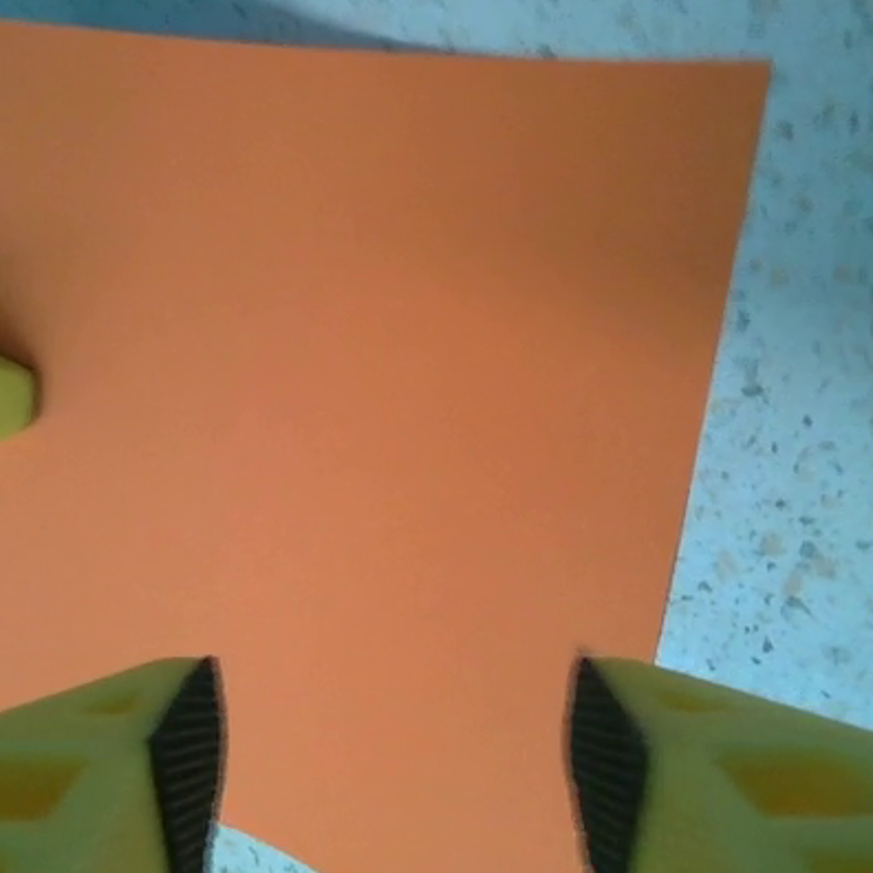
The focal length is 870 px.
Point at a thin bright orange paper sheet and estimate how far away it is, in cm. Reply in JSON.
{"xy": [367, 320], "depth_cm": 18.5}
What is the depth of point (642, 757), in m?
0.068
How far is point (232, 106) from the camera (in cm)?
18.9
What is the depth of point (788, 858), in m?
0.056
